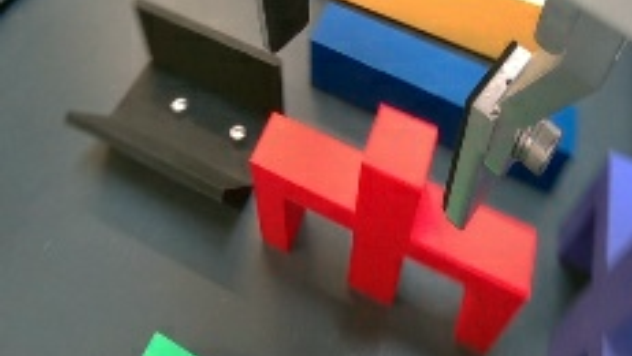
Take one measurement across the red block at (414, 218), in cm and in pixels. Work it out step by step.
True size ≈ 15.5 cm
Opposite edges: (261, 137), (529, 279)
Size in pixels = √((529 − 261)² + (279 − 137)²) = 303 px
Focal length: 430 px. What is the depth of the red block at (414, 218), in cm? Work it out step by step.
Depth = focal length × true size ÷ size in pixels = 430 × 15.5 ÷ 303 = 22.0 cm
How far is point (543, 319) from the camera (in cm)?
27.9
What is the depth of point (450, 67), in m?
0.320
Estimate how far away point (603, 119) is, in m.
0.356
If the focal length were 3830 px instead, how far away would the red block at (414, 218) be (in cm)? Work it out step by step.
Depth = focal length × true size ÷ size in pixels = 3830 × 15.5 ÷ 303 = 195.9 cm
